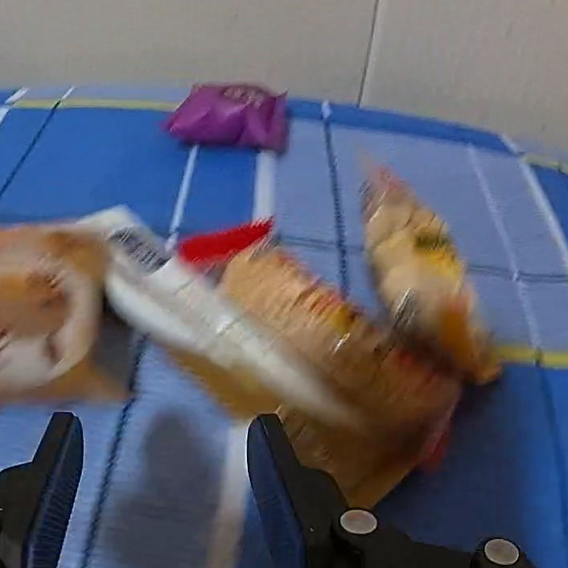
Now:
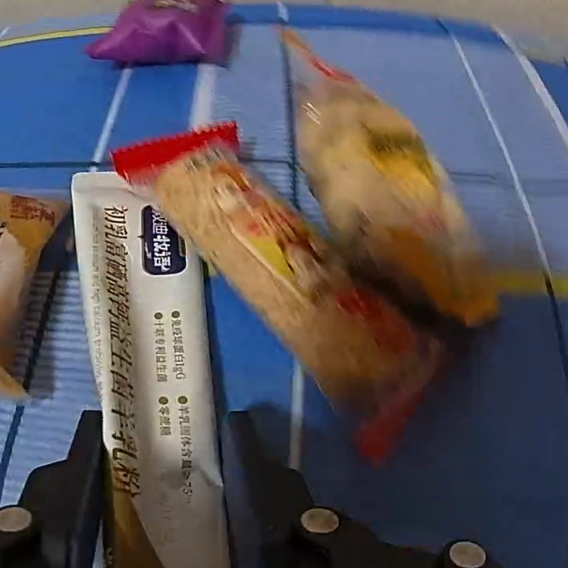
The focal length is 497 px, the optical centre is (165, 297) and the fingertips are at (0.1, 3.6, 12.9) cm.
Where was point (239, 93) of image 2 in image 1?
[293, 180]
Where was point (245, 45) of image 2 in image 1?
[296, 135]
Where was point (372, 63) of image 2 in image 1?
[403, 164]
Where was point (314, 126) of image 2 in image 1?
[375, 225]
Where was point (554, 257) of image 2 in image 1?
[544, 334]
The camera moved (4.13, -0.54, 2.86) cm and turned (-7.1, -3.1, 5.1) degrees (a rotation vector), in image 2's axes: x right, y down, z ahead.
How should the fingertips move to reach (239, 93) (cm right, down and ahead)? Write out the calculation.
In image 1: (293, 180)
Lens distortion: noticeable, but triangulation still works here
Corrected for the turn = (293, 180) rotated by (7.1, 3.1, -5.1) degrees = (313, 97)
Disparity in x = 313 − 239 = 74 px
Pixels from centre = 313 − 165 = 148 px
Depth = (focal length × move right − pixels from centre × move ahead) ÷ disparity = (497 × 4.13 − 148 × 2.86) ÷ 74 = (2052.61 − 423.28) ÷ 74 = 1629.33 ÷ 74 = 22.0 cm
Right of the camera ≈ 3.5 cm
Down from the camera ≈ -9.7 cm
From the fingertips = (right, down, depth) − fingertips = (3.5, -9.7, 22.0) − (0.1, 3.6, 12.9) = (3.4, -13.3, 9.1) cm
If I closed now, would that point be between the fingertips? no
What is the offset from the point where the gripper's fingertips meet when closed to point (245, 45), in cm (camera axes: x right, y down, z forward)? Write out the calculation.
In image 1: (296, 135)
Lens distortion: noticeable, but triangulation still works here
Corrected for the turn = (296, 135) rotated by (7.1, 3.1, -5.1) degrees = (314, 47)
Disparity in x = 314 − 245 = 69 px
Pixels from centre = 314 − 165 = 149 px
Depth = (focal length × move right − pixels from centre × move ahead) ÷ disparity = (497 × 4.13 − 149 × 2.86) ÷ 69 = (2052.61 − 426.14) ÷ 69 = 1626.47 ÷ 69 = 23.6 cm
Right of the camera ≈ 4.2 cm
Down from the camera ≈ -13.3 cm
From the fingertips = (right, down, depth) − fingertips = (4.2, -13.3, 23.6) − (0.1, 3.6, 12.9) = (4.1, -16.9, 10.7) cm
If I closed now, would that point be between the fingertips? no
